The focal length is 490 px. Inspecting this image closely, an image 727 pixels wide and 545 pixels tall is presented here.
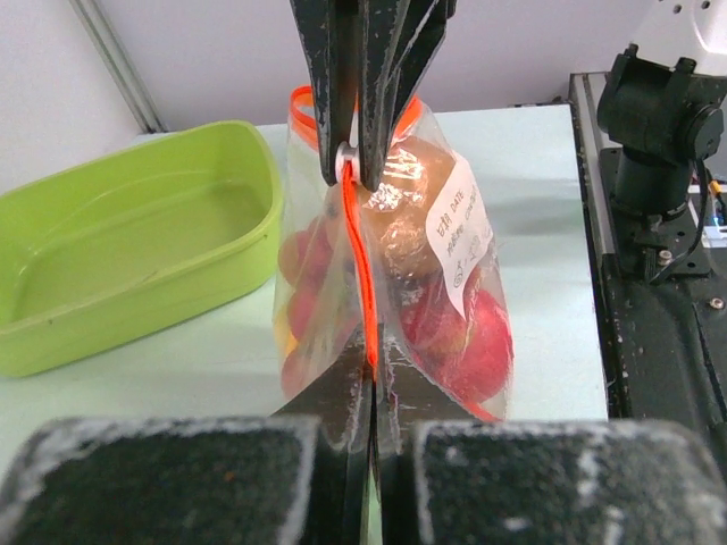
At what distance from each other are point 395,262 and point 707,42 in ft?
1.033

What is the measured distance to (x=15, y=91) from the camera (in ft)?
2.215

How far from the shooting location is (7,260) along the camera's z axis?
58.5 centimetres

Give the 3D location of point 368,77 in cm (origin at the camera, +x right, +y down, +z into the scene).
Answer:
(0.2, -6.5, 16.3)

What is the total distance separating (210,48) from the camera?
790 mm

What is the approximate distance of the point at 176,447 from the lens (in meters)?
0.033

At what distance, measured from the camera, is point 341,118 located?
0.175 metres

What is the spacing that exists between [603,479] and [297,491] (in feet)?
0.066

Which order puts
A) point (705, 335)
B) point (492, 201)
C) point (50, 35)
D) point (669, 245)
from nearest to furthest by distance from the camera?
point (705, 335) → point (669, 245) → point (492, 201) → point (50, 35)

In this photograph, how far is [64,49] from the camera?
74.6 centimetres

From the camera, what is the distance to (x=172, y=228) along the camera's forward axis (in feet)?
2.019

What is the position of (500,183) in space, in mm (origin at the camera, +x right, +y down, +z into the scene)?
(156, -101, 550)

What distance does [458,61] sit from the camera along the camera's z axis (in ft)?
2.343

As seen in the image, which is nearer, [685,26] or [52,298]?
[685,26]

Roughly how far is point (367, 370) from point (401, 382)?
0.011 m

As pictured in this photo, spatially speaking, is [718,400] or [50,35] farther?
[50,35]

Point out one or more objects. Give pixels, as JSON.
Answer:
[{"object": "food", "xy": [459, 342]}]

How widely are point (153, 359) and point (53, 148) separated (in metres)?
0.455
